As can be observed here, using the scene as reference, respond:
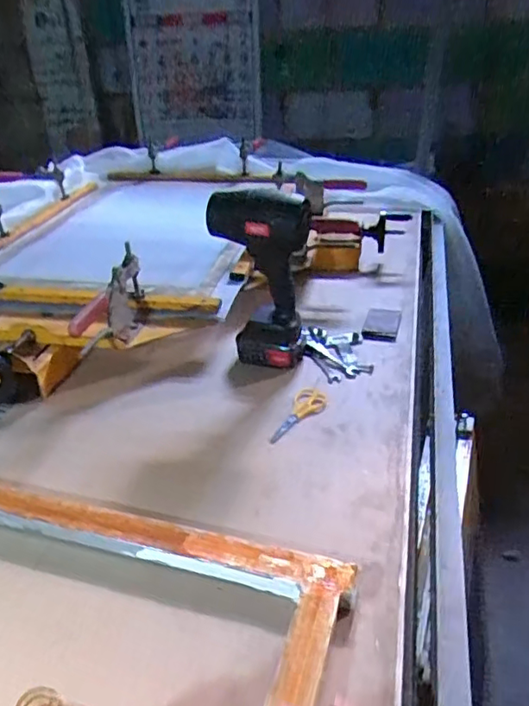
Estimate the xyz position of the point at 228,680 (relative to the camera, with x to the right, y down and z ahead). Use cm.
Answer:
(-3.4, 30.3, 53.2)

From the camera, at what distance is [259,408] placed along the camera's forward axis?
874 mm

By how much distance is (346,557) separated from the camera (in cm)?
65.1

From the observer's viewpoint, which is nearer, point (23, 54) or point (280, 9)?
point (280, 9)

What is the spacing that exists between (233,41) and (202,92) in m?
0.25

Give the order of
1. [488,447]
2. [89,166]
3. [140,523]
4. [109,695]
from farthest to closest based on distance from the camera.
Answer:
1. [488,447]
2. [89,166]
3. [140,523]
4. [109,695]

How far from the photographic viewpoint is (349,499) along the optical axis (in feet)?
2.34

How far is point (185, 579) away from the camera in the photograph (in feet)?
2.07

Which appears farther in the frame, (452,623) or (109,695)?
(452,623)

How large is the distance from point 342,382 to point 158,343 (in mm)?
311

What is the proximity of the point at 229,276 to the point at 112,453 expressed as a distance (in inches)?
16.59

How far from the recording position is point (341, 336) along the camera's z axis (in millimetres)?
1028

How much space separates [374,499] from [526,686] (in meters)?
1.03

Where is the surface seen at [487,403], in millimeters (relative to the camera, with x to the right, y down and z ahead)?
(721, 165, 1864)

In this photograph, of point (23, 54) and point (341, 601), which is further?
point (23, 54)

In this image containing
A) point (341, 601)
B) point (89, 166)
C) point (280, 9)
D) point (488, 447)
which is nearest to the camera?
point (341, 601)

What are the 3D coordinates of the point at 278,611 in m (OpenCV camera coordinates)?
(0.014, 0.266, 0.593)

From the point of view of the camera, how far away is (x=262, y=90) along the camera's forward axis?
2115mm

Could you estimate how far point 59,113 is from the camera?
2167 millimetres

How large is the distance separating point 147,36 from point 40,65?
0.40m

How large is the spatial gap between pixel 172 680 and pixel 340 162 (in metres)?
1.35

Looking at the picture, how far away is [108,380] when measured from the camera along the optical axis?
936 millimetres

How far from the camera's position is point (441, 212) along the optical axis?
1520 mm
